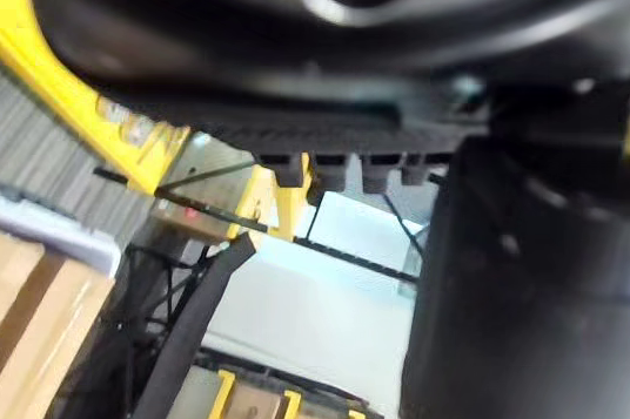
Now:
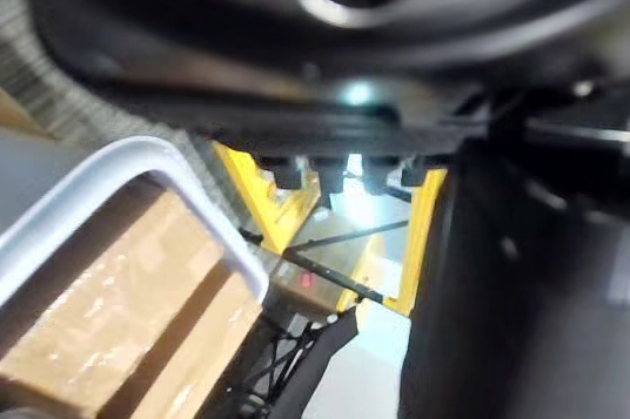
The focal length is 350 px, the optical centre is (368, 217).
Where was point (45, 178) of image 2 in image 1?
out of view
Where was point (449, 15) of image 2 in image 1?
moved
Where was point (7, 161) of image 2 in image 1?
out of view
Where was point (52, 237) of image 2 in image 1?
out of view
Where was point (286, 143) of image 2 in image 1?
on the gripper
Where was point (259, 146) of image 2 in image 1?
on the gripper
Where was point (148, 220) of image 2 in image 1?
out of view
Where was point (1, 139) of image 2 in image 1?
out of view
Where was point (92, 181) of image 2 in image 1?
out of view
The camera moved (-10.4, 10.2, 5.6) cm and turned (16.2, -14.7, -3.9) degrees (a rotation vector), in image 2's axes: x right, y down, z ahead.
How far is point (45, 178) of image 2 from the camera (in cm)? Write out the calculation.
Match in image 1: out of view, so can't triangulate
Depth by eye ~ 27.3 cm
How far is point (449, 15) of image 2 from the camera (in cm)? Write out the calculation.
Match in image 1: it moved, so can't triangulate
Depth by eye ~ 4.5 cm
